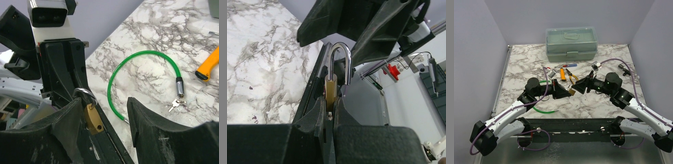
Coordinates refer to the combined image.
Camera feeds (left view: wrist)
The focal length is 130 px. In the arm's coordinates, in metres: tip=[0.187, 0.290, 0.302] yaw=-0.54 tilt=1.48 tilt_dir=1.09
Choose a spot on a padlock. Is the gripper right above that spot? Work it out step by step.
Padlock: pixel (93, 118)
Where the gripper would land: (165, 142)
Error right in the image ≈ -0.027 m
Error up in the image ≈ -0.011 m (as if seen from straight overhead; perspective puts the point's pixel above the landing spot)
Image right, in the arm's axes = (cos(yaw), sin(yaw)) = (cos(-0.54), sin(-0.54)) = (0.858, -0.514)
Image up, in the arm's axes = (-sin(yaw), cos(yaw)) = (0.514, 0.858)
Move = error right × image right + error up × image up = -0.027 × (0.858, -0.514) + (-0.011) × (0.514, 0.858) = (-0.029, 0.004) m
Target = tip + move = (0.187, 0.290) + (-0.029, 0.004) = (0.158, 0.294) m
Distance to move = √((-0.029)² + 0.004²) = 0.029 m
Lined up (within 0.02 m)? 0.029 ≥ 0.02, so no
